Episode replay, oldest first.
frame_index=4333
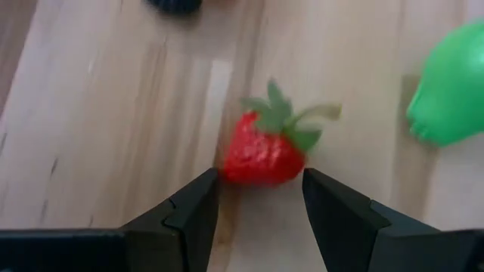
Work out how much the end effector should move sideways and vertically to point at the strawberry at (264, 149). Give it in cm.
Relative to where the gripper currently aims, the strawberry at (264, 149) lies 0.2 centimeters to the left and 1.8 centimeters up.
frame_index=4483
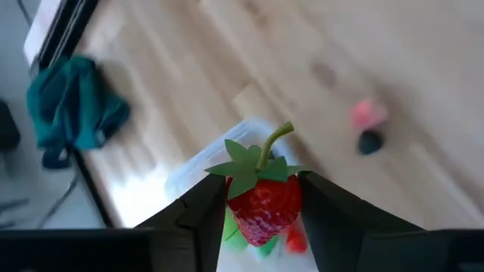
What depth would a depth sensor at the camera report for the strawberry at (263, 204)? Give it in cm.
From the viewpoint of this photo, the strawberry at (263, 204) is 9.1 centimeters away.
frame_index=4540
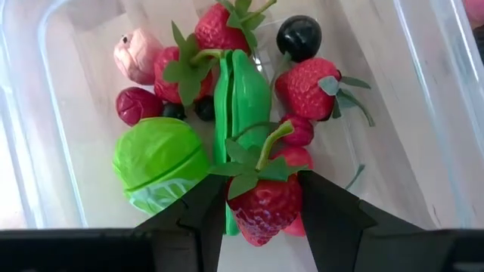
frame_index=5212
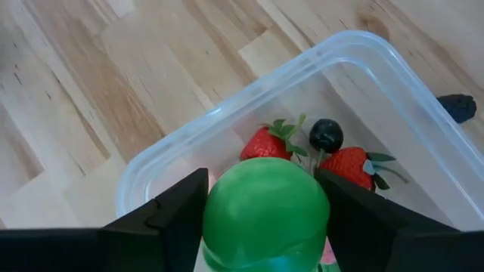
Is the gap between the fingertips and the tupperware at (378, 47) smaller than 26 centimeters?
Yes
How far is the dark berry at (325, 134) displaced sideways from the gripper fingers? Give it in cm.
In the left-right direction, the dark berry at (325, 134) is displaced from the claw by 4.7 centimeters to the right.
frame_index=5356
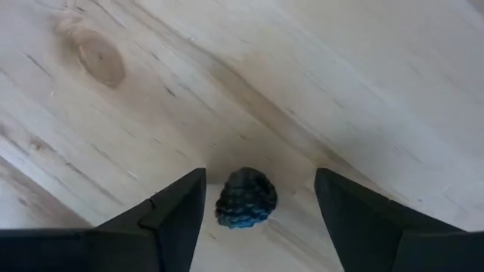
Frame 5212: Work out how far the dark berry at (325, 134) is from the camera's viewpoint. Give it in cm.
The dark berry at (325, 134) is at a depth of 17.1 centimeters.
